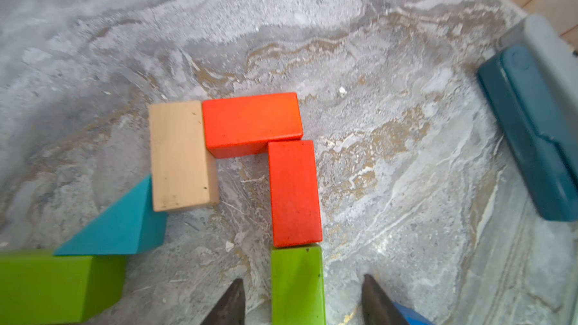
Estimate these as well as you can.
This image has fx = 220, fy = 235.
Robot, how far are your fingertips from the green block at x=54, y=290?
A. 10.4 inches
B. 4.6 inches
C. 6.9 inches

B.

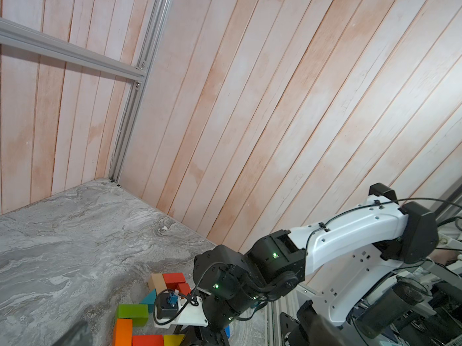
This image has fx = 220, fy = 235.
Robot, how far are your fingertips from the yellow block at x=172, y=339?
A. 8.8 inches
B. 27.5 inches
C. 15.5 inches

C.

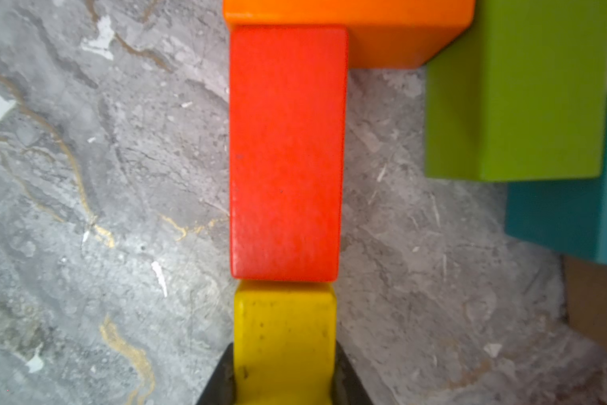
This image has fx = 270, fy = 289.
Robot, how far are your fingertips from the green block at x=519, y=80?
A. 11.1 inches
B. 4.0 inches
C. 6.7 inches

B.

